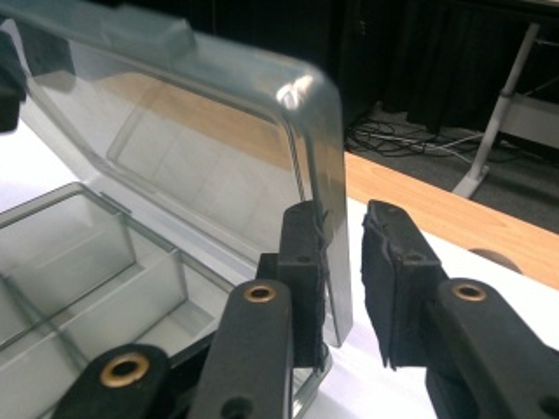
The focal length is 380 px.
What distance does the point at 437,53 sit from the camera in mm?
1677

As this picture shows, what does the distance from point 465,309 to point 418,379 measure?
15.8 cm

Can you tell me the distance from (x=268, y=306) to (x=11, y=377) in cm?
14.9

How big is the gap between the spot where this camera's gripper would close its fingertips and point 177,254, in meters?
0.119

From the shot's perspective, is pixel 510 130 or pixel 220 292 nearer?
pixel 220 292

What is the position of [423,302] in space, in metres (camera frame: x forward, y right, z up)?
(0.074, 0.029, -0.019)

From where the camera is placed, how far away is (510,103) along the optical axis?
132.1cm

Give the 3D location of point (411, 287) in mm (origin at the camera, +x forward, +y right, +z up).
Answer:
(74, 26, -16)

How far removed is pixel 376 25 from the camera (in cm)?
151.9

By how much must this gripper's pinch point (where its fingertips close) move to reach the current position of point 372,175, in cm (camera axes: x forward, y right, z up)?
(27.2, 7.8, 4.1)

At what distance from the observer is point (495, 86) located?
5.330 feet

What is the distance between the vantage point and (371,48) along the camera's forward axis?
1562 millimetres

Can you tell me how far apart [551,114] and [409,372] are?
146.4 cm

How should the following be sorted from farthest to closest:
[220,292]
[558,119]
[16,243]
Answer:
[558,119] > [16,243] > [220,292]

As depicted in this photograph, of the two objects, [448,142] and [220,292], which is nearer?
[220,292]

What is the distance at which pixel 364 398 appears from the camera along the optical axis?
0.613 ft

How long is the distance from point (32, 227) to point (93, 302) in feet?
0.196

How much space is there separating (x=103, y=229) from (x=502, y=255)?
29.1cm

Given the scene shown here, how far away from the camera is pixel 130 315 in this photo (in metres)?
0.198

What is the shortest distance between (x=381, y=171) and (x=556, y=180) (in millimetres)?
1630

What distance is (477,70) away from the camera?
162.3cm

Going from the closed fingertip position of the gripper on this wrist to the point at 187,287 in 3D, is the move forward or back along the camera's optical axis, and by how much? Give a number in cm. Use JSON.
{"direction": "forward", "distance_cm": 11.3}

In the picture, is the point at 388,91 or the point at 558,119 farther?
the point at 388,91

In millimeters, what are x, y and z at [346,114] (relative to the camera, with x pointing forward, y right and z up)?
(1620, 292, 411)

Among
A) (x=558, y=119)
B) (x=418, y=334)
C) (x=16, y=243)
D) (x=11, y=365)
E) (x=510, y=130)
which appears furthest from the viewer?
(x=510, y=130)

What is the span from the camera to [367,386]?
192 mm

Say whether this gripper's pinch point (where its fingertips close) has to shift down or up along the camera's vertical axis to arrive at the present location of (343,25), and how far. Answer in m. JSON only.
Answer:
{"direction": "up", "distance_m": 0.639}
